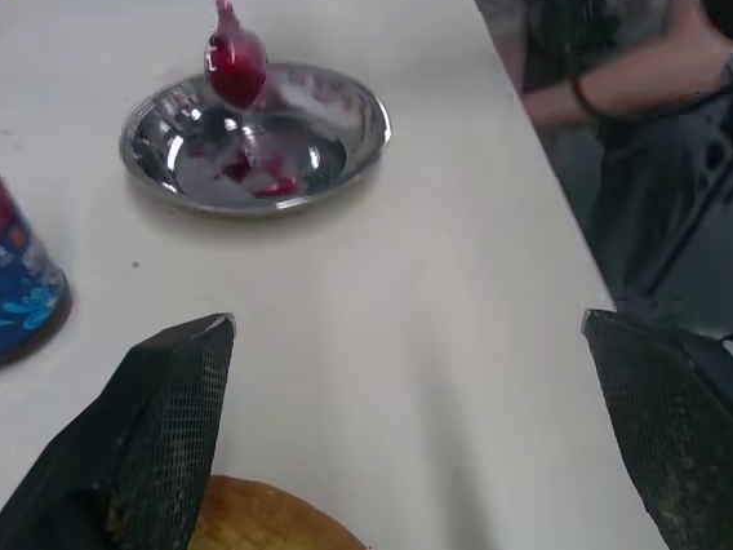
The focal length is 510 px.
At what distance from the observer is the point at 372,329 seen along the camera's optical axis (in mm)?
208

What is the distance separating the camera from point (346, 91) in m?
0.29

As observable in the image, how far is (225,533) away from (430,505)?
63 millimetres

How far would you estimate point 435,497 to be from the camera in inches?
6.39

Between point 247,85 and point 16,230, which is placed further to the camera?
point 247,85

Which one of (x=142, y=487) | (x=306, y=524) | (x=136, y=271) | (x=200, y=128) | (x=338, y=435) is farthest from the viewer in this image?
(x=200, y=128)

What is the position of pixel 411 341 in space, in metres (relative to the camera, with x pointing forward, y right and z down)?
(0.204, 0.018, 0.027)

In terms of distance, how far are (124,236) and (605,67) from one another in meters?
0.83

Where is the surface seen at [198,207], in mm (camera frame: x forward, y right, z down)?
(232, -76, -30)

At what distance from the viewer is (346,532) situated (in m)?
0.14

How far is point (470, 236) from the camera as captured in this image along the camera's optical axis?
247 millimetres

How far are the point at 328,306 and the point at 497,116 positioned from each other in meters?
0.18

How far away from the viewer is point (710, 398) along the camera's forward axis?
0.07 meters

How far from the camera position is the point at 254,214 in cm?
25.2

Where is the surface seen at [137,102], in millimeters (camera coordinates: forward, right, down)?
(333, -149, -112)

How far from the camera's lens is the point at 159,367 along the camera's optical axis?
0.233ft

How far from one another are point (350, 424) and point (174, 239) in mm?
128

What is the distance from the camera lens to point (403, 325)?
20.9 centimetres

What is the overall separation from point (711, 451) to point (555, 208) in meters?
0.21

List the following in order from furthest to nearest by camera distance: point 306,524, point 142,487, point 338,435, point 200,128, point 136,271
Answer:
1. point 200,128
2. point 136,271
3. point 338,435
4. point 306,524
5. point 142,487

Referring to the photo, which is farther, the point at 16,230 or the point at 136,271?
the point at 136,271

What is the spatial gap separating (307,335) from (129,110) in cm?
21.7

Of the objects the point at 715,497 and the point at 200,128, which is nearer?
the point at 715,497
